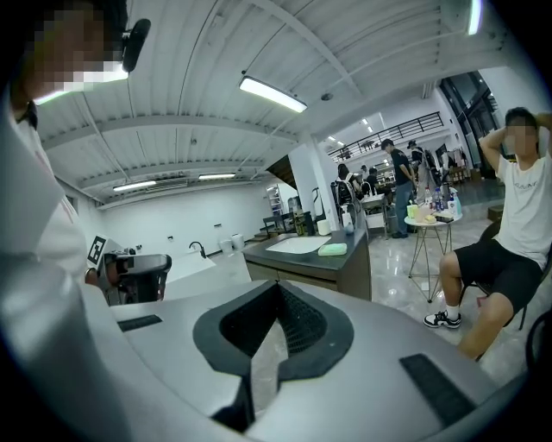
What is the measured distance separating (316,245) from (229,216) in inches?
195.07

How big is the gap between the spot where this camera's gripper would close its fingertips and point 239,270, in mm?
2887

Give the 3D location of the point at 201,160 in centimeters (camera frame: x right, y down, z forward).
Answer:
(-211.8, -157.7, 316.5)

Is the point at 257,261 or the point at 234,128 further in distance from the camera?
the point at 234,128

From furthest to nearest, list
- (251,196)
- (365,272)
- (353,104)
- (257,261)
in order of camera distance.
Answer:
1. (251,196)
2. (353,104)
3. (257,261)
4. (365,272)

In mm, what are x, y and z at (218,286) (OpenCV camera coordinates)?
(-740, 872, 1446)

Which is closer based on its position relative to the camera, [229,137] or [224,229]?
[229,137]

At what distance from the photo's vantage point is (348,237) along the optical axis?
679mm

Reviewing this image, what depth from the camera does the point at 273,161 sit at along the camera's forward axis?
4.160 metres

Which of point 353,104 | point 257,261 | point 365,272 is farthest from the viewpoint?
point 353,104

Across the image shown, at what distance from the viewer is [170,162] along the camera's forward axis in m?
2.660

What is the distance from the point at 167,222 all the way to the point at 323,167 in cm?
517.5

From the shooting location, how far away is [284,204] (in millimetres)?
5628

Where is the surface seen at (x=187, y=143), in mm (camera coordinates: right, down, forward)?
(-1942, -1579, 2273)

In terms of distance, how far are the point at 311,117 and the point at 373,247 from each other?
3.008 metres

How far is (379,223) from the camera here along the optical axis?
6.800ft

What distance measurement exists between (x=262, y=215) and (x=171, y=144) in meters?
4.490

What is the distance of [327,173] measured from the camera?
3127 mm

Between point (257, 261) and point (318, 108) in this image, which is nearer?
point (257, 261)

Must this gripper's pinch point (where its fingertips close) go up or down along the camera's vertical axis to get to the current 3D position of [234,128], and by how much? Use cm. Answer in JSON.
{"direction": "up", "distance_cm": 171.0}

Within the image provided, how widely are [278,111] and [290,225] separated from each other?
3123 millimetres

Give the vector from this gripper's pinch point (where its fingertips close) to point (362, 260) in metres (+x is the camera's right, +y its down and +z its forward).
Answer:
(0.469, 0.183, 0.511)

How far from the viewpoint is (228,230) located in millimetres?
5054

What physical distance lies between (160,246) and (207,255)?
66.47 inches

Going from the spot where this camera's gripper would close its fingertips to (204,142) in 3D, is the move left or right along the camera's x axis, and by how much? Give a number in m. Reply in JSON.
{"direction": "left", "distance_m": 1.618}

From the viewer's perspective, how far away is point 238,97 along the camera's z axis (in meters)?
1.582

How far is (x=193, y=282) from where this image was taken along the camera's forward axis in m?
1.269
